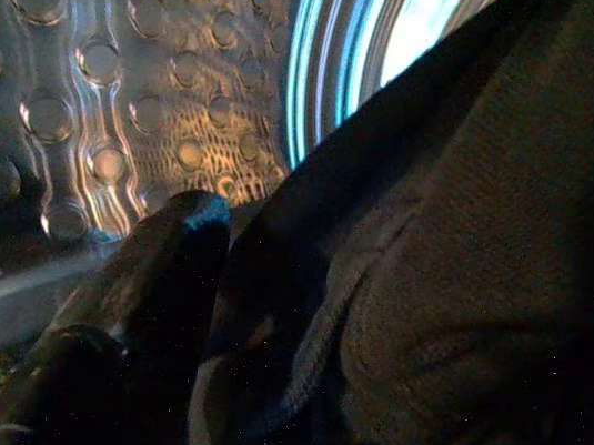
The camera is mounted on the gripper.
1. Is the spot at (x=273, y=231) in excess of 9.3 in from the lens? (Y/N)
N
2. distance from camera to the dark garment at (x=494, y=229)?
approximately 2.3 in
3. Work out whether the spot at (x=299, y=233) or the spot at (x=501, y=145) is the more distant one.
the spot at (x=299, y=233)
